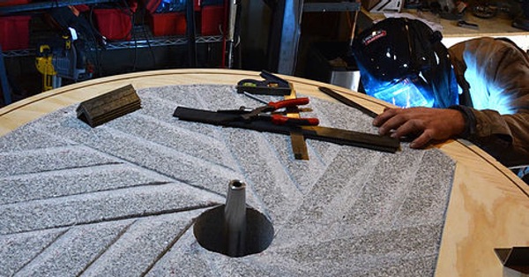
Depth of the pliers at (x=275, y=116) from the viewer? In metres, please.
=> 1.700 metres, roughly.
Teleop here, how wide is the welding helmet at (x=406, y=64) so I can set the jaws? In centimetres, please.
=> Approximately 21.7 centimetres.
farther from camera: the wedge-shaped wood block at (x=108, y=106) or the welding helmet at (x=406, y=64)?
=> The welding helmet is the farther one.
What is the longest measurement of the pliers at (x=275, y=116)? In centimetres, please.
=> around 21.3 centimetres
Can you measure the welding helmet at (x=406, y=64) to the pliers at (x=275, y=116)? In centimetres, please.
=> approx 42.7 centimetres
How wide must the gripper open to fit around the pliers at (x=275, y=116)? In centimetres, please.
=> Something like 5.0 centimetres.
